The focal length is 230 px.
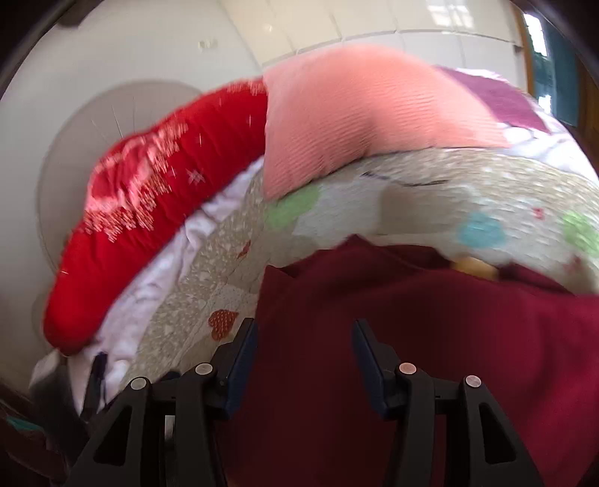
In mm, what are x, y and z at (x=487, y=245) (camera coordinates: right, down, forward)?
(186, -19, 174)

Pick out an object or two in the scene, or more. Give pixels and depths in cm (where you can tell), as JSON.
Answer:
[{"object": "purple cloth", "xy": [498, 97]}, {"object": "garment", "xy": [412, 337], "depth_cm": 14.6}]

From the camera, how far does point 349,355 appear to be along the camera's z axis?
0.159m

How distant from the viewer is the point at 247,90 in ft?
1.435

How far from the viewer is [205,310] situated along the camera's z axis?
278 millimetres

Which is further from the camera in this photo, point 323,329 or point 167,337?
point 167,337

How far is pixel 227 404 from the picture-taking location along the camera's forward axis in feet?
0.222

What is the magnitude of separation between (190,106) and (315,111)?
453mm

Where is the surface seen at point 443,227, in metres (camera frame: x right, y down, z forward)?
(0.150, -0.040, 0.207)

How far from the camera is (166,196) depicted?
368 millimetres

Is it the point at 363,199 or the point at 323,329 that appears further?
the point at 363,199

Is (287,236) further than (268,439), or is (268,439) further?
(287,236)

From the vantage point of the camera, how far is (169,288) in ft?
1.131

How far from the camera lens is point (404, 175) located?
269mm

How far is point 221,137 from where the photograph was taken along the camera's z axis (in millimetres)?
404

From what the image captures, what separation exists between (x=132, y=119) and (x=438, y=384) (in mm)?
1590

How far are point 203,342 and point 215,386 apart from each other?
0.658ft

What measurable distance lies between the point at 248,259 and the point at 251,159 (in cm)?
28.9
